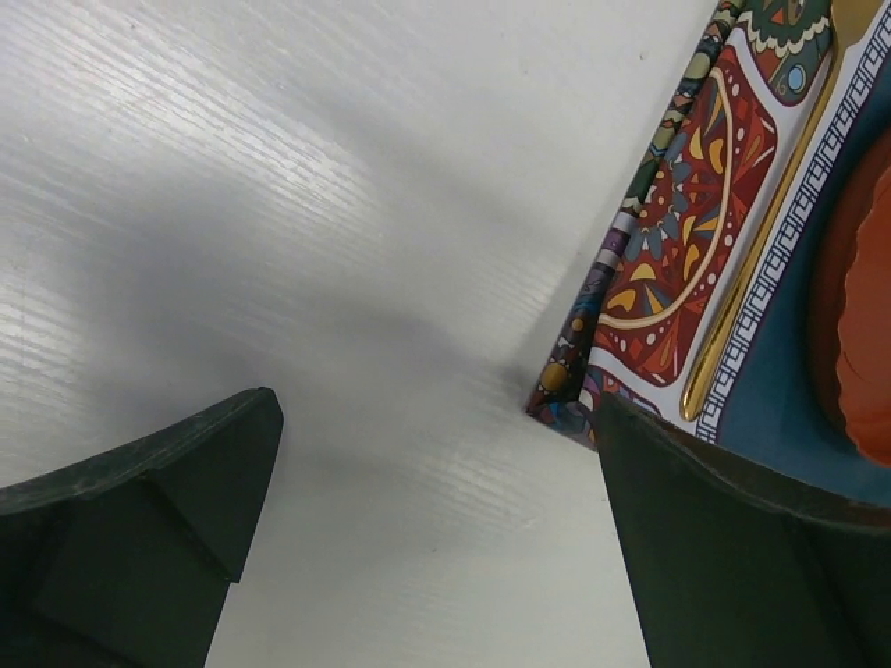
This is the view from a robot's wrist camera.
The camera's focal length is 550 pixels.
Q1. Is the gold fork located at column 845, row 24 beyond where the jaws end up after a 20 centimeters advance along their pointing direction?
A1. no

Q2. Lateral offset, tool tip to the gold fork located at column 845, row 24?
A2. 14.8 centimeters right

